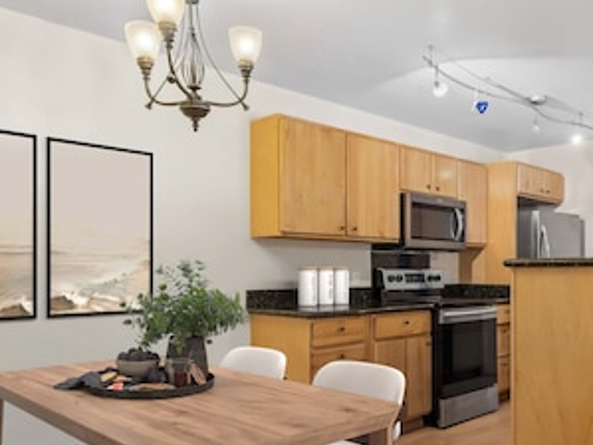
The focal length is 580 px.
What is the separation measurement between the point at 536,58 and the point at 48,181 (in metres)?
2.73

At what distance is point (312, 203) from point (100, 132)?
1304 mm

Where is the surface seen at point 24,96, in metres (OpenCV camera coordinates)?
(-1.29, -0.59, 3.18)

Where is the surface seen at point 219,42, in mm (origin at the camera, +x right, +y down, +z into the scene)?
(-395, -970, 3445)

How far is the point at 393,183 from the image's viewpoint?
4.42 m

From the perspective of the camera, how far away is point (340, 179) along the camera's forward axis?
4093mm

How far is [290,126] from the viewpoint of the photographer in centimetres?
385

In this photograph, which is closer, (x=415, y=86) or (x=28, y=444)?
(x=28, y=444)

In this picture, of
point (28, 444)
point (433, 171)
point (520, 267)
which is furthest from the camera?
point (433, 171)

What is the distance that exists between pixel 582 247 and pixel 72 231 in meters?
4.19

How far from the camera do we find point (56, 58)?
129 inches

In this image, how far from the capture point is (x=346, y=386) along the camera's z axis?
2140mm

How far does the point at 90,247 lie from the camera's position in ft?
10.9

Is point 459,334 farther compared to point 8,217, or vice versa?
point 459,334

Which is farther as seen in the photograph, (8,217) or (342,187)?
(342,187)

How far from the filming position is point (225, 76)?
388 cm

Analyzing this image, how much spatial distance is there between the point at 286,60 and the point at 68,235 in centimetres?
156

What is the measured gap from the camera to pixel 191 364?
2.01 meters

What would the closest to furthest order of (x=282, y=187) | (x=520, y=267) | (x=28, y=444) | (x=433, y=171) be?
(x=520, y=267) < (x=28, y=444) < (x=282, y=187) < (x=433, y=171)

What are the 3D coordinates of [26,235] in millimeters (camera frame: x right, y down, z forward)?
(-1295, 82, 3132)

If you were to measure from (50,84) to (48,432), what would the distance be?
1750mm

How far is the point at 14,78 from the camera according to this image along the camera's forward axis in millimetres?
3160

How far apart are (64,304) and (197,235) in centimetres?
84
